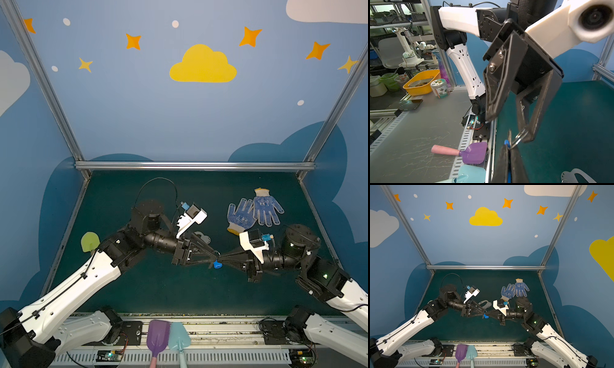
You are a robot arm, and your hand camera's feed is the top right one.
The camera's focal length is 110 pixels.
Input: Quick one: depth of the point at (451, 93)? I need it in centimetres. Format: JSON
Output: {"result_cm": 78.7}
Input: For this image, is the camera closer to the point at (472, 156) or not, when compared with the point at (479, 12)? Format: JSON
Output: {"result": false}
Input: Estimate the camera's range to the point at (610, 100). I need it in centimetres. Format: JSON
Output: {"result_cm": 53.3}
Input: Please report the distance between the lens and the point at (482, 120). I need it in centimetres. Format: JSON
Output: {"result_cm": 52.1}
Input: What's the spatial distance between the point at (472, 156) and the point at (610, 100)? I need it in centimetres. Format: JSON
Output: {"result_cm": 74.0}
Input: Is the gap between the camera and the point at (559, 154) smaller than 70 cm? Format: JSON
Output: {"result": true}
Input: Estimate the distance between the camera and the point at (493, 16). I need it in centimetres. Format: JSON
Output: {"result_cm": 21.0}
